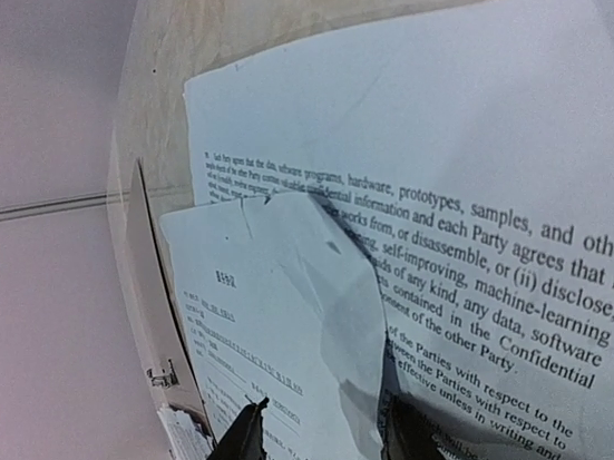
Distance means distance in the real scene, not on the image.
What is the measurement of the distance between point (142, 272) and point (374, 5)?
0.438 metres

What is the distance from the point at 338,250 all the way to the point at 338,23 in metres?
0.060

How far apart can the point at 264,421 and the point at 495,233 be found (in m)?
0.159

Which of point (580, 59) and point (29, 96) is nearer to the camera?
point (580, 59)

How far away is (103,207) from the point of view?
97.2 cm

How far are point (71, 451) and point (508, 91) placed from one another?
3.738 feet

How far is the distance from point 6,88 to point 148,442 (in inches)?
35.99

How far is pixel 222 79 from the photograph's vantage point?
152 millimetres

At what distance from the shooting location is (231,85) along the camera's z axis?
14.6cm

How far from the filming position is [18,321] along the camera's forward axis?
30.67 inches

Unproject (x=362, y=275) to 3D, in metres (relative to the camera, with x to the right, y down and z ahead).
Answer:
(0.014, 0.012, 0.095)

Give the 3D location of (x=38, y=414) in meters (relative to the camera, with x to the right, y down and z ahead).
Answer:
(-0.703, 0.481, 0.740)

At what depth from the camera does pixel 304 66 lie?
0.336ft

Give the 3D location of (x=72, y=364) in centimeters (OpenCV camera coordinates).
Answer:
(-61.6, 35.4, 82.9)

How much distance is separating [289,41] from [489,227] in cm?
8.3

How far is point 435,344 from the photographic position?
7.9 centimetres

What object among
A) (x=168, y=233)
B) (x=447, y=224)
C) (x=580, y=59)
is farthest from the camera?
(x=168, y=233)

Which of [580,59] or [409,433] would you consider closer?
[580,59]

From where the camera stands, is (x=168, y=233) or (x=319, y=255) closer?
(x=319, y=255)

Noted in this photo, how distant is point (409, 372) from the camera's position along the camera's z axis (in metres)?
0.088

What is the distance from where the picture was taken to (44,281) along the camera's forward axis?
843mm

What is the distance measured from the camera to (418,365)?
8.5cm

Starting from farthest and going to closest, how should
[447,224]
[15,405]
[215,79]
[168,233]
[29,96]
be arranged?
[15,405] → [29,96] → [168,233] → [215,79] → [447,224]
